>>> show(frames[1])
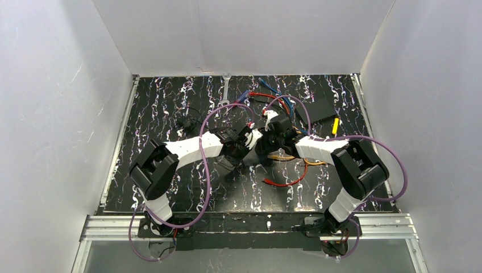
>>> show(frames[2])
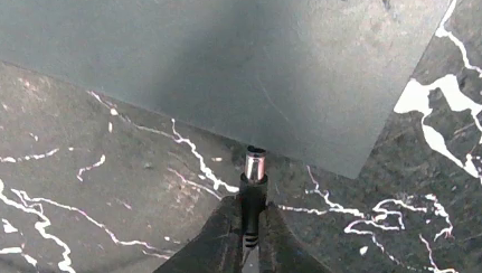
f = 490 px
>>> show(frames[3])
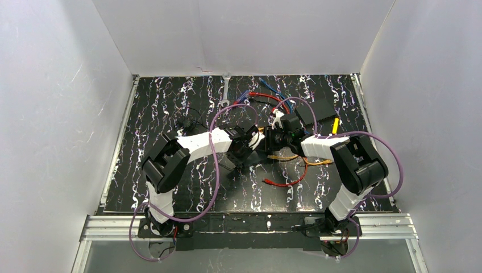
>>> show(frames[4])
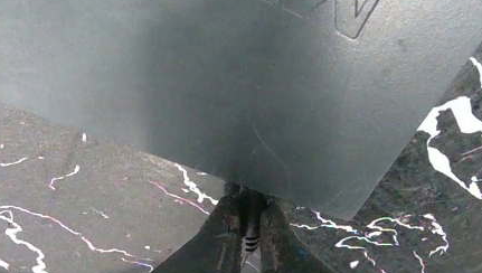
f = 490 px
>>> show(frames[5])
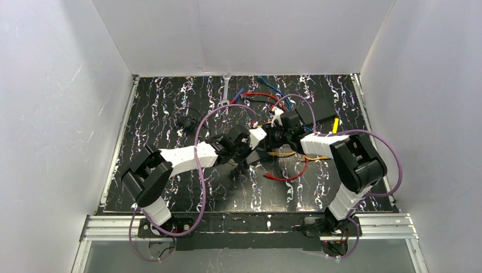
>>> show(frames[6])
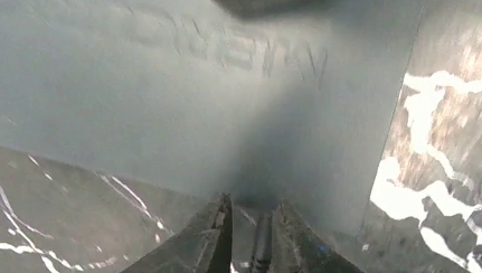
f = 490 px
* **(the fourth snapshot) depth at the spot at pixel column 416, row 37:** 10 centimetres
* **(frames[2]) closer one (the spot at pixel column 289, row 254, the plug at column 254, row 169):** The spot at pixel column 289, row 254
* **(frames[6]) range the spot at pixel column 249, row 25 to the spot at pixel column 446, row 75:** 7 centimetres
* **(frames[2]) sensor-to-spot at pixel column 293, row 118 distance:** 13 centimetres
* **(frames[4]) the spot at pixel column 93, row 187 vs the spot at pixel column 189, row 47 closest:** The spot at pixel column 189, row 47
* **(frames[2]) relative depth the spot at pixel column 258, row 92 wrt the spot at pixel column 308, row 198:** -4 centimetres
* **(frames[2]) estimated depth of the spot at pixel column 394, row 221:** 17 centimetres
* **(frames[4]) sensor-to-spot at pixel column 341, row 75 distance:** 10 centimetres
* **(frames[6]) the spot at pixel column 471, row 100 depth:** 17 centimetres
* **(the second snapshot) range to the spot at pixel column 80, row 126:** 16 centimetres
